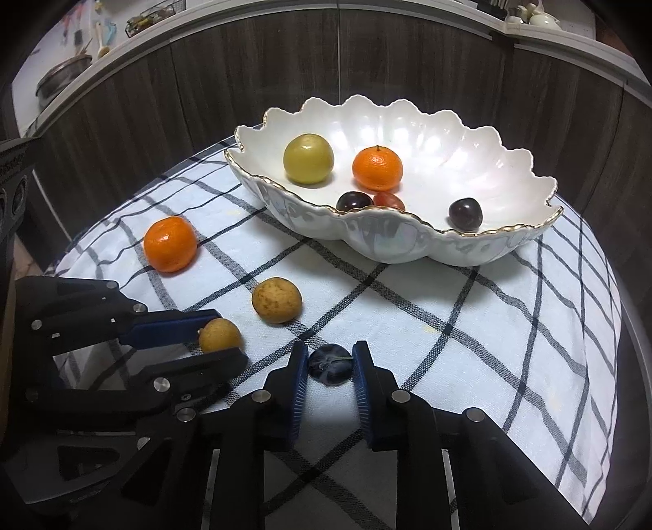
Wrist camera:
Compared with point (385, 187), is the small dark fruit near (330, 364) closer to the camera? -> Yes
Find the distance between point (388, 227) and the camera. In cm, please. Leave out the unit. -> 10.1
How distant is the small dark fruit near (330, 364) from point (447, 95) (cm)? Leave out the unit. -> 68.2
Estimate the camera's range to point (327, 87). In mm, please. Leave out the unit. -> 455
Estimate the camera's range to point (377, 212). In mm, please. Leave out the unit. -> 94
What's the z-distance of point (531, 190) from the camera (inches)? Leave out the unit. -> 6.1
